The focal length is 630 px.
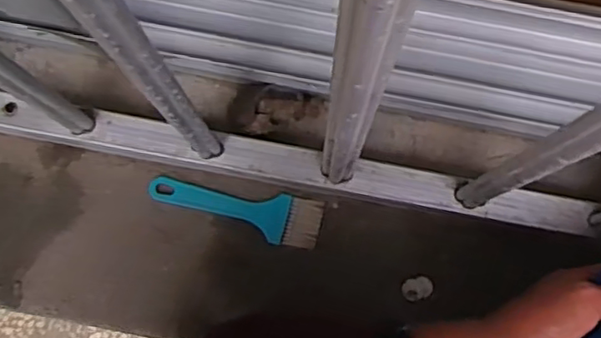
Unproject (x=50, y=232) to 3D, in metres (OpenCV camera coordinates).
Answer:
(-0.216, 0.055, 0.544)

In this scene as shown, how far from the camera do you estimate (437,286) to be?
0.535 metres

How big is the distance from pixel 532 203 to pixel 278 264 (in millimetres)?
217

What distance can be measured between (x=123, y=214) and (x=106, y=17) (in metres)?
0.331

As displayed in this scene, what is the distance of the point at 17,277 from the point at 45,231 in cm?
4.4

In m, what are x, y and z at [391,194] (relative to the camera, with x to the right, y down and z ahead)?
(0.076, 0.021, 0.524)

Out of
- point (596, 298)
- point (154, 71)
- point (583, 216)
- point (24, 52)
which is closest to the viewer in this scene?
point (154, 71)

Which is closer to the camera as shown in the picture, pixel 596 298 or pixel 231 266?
pixel 596 298

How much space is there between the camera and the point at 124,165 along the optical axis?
555mm

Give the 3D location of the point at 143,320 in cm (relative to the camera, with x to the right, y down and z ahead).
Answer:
(-13.4, 12.9, 53.6)

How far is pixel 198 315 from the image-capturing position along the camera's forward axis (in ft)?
1.731

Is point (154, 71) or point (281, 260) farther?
point (281, 260)

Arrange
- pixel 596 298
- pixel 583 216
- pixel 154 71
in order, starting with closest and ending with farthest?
pixel 154 71
pixel 596 298
pixel 583 216

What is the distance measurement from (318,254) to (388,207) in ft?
0.243

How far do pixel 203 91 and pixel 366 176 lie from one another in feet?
0.543

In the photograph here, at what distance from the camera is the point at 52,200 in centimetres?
55.3

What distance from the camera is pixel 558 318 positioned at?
1.334 feet

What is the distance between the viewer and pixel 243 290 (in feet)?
1.733

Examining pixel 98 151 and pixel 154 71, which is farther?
pixel 98 151

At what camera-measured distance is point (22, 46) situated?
586mm

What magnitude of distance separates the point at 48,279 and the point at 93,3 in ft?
1.205

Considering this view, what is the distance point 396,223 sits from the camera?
0.545m

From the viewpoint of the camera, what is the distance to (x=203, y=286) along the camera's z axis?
535 mm
